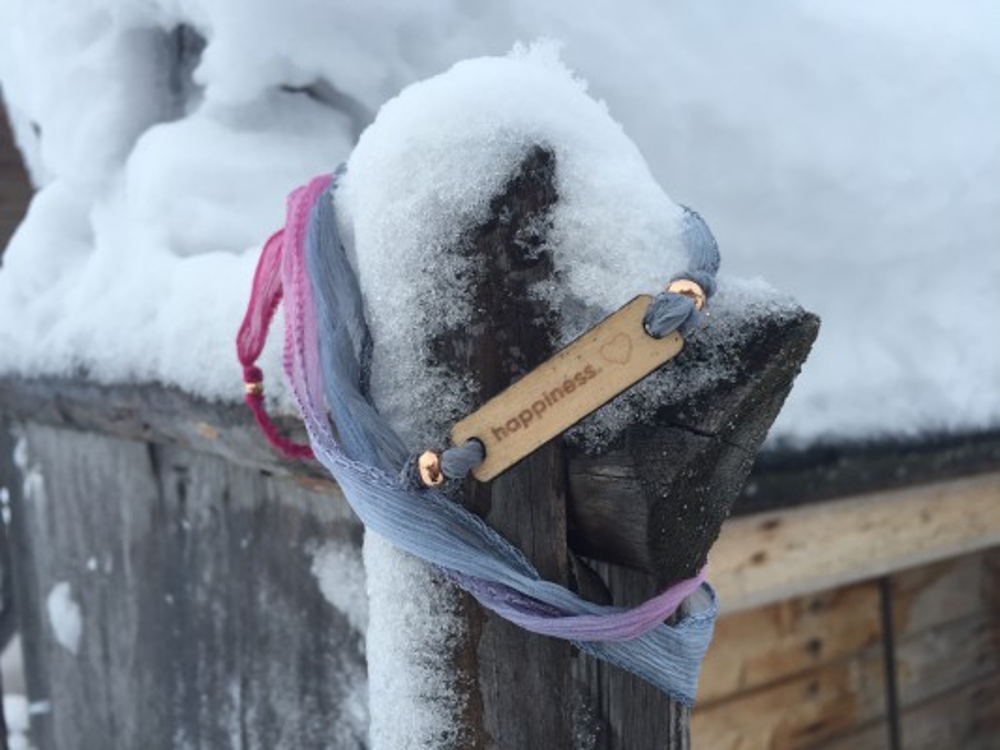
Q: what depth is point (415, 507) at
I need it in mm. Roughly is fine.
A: 257
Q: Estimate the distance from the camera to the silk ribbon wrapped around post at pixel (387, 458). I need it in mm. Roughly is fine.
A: 262
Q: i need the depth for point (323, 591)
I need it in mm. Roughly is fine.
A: 389
